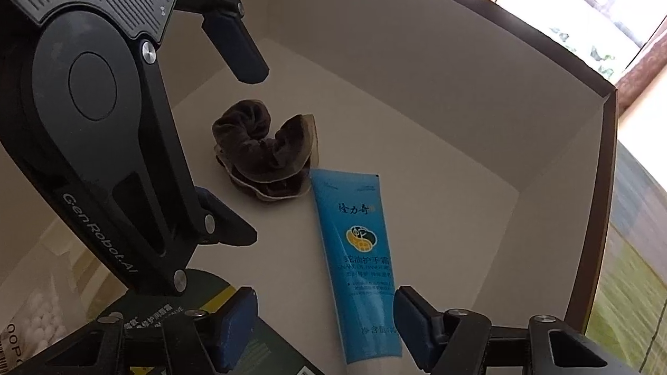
Next, the distance between the dark green packet at (269, 368) and the brown-rimmed cardboard box at (428, 56). Use centimetres. Leave out the unit.
20.6

What's the grasp width for the dark brown scrunchie at (264, 146) in centimetres? Leave out the unit.
5.7

Of the dark green packet at (269, 368) and the dark brown scrunchie at (264, 146), which has the smaller depth?
dark green packet

What's the depth of the blue hand-cream tube at (359, 256) in this frame in centimetres? Leave out the unit.
21.0

Tell me the distance between the dark brown scrunchie at (264, 146) and the blue hand-cream tube at (359, 256). Use centimetres. Leave out the unit.
8.0

